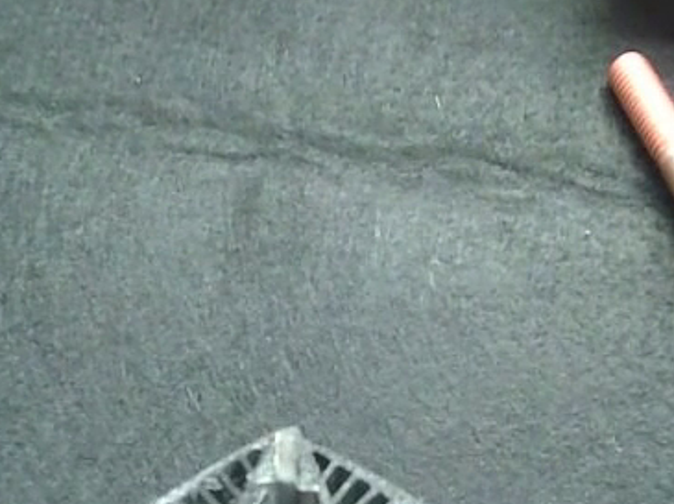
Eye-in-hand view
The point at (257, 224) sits 181 millimeters from the camera.
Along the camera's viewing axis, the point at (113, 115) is 199 millimeters out.
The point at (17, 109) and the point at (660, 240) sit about 148 millimeters from each other.
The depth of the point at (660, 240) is 168 millimeters.
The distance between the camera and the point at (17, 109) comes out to 203 millimeters.
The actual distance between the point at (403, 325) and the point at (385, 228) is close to 23 millimeters.
